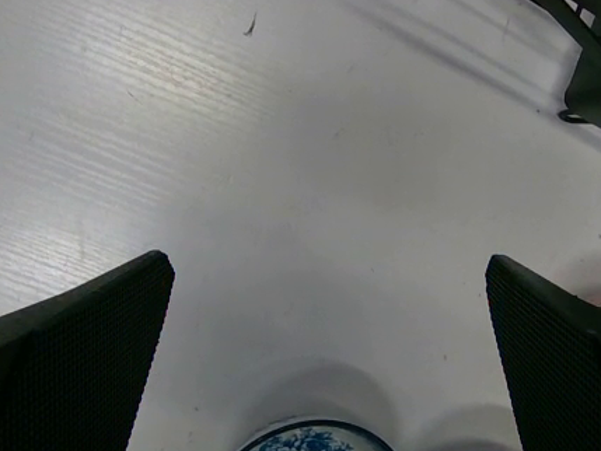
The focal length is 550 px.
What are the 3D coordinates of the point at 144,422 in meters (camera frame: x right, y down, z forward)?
(-0.089, 0.114, 0.331)

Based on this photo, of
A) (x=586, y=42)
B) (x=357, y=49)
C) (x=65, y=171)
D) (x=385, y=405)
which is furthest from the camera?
(x=385, y=405)

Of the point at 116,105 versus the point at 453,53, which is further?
the point at 453,53

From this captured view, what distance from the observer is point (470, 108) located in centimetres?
34.4

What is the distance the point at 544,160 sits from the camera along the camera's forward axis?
0.358m

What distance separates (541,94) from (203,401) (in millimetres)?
292

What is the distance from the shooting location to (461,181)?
349 millimetres

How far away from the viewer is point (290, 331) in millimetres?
341

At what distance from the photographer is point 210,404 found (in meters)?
0.337

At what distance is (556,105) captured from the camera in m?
0.355

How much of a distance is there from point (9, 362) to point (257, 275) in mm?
246

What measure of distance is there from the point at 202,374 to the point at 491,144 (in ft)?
0.759

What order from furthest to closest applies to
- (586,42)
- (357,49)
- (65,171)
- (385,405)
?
(385,405), (357,49), (65,171), (586,42)

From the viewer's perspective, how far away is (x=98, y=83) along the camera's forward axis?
11.93 inches

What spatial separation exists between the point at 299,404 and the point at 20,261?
18.0 cm

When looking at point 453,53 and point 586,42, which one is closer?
point 586,42

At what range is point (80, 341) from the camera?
4.26 inches

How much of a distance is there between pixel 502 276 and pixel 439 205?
220mm

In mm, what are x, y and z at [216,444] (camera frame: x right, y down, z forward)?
(-50, 132, 341)

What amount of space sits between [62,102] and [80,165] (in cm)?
3.5

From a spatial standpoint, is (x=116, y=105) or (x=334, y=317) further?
(x=334, y=317)

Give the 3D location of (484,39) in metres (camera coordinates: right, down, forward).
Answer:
(0.119, -0.120, 0.340)

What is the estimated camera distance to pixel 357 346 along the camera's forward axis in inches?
13.79
